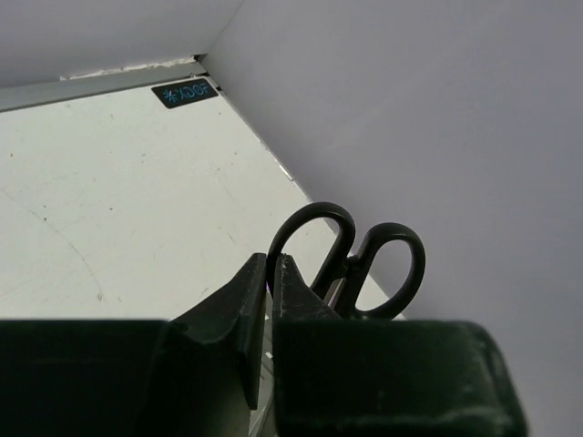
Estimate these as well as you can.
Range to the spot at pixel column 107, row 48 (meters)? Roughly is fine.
0.39 meters
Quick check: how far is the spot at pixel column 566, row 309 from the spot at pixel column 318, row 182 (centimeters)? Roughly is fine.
41 centimeters
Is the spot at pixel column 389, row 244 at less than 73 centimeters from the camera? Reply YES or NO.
YES
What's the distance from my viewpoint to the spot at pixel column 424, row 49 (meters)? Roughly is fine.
0.44 meters
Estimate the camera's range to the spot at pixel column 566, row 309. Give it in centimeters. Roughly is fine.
51 centimeters
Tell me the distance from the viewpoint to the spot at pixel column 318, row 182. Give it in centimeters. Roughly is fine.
59 centimeters
